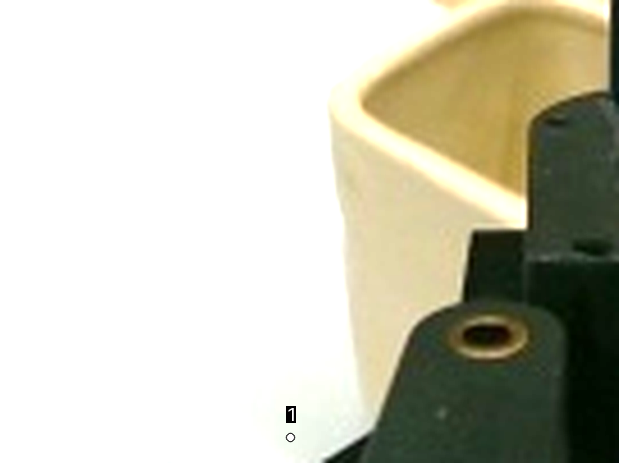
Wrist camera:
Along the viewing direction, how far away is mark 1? Estimated at 28.6 centimetres.
